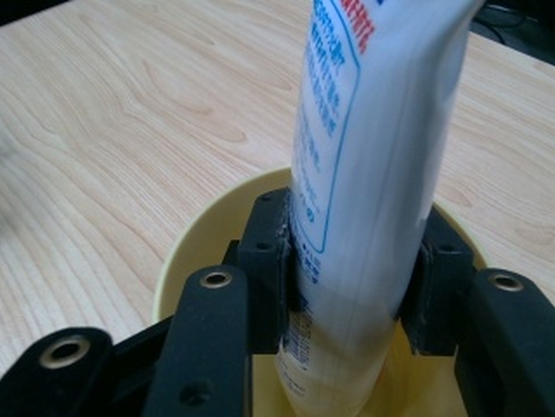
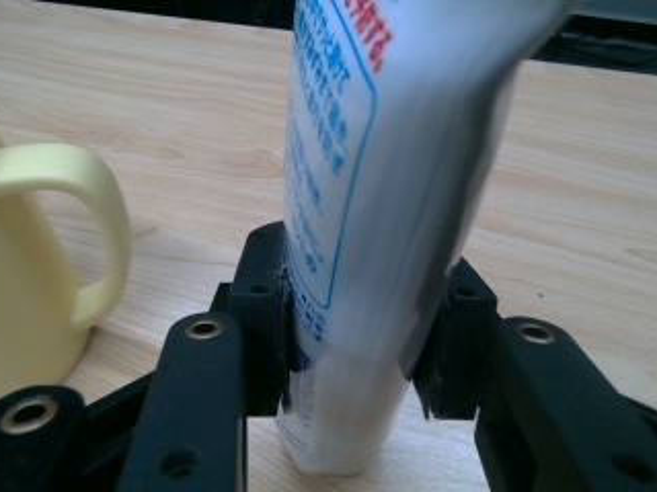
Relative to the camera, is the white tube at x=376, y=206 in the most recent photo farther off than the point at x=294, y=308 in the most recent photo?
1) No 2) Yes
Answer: 1) No
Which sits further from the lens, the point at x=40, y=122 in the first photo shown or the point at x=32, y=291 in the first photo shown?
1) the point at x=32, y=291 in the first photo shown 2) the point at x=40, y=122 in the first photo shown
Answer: 2) the point at x=40, y=122 in the first photo shown
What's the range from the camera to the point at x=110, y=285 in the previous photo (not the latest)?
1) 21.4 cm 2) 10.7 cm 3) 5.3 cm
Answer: 1) 21.4 cm
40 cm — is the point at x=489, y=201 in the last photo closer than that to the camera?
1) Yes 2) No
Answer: 1) Yes
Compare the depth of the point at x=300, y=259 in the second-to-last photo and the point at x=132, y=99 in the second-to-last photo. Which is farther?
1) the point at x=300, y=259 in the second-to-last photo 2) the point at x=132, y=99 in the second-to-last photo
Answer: 2) the point at x=132, y=99 in the second-to-last photo
